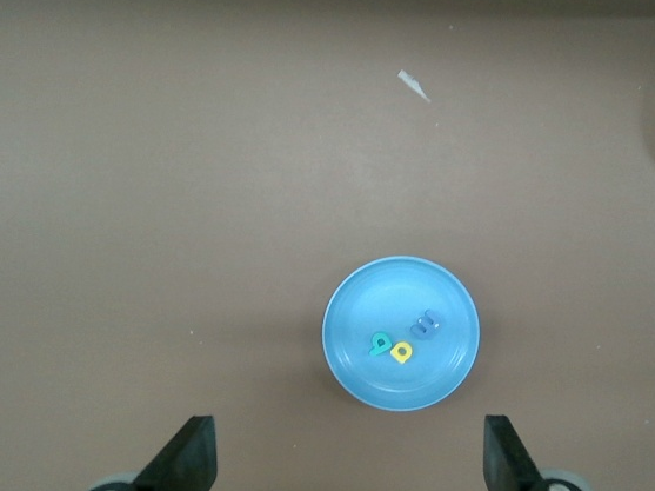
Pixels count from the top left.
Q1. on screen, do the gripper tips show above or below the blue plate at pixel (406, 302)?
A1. below

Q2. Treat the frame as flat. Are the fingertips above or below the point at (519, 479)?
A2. above

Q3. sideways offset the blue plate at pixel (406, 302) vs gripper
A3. right by 0.04 m

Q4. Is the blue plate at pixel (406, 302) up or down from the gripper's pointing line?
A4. down

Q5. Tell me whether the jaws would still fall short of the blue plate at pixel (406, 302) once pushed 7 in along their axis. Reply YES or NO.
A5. YES

